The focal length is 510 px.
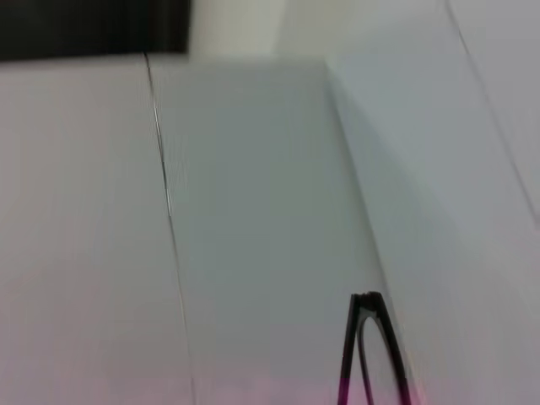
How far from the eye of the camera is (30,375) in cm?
76.0

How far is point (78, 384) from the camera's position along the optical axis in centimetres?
76.8

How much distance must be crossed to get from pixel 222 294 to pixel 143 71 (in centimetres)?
42.8

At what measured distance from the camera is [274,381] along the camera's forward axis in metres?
0.83

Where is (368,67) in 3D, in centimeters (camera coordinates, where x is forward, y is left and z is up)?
(82.2, -14.8, 21.8)

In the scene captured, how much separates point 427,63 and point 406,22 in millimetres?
69

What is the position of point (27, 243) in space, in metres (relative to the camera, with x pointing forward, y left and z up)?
(0.817, 0.393, -0.063)

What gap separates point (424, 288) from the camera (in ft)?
2.61

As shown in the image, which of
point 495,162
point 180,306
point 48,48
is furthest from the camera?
point 48,48

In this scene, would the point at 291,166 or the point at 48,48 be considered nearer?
the point at 291,166

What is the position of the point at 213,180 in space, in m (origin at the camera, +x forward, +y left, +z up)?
(0.902, 0.109, 0.040)

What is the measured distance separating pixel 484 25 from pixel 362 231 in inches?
17.43

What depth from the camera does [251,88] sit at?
97.2 centimetres

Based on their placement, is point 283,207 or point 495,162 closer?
point 495,162

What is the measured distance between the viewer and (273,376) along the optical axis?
833 millimetres

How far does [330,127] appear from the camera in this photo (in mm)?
982

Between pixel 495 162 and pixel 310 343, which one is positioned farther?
pixel 310 343

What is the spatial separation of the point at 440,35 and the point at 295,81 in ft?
1.26

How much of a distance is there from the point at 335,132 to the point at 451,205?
0.33 meters

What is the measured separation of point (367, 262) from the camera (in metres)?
0.93

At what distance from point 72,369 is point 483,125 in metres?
0.67

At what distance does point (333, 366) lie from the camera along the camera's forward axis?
2.805ft

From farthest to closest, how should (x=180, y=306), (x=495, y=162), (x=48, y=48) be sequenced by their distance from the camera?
(x=48, y=48) → (x=180, y=306) → (x=495, y=162)
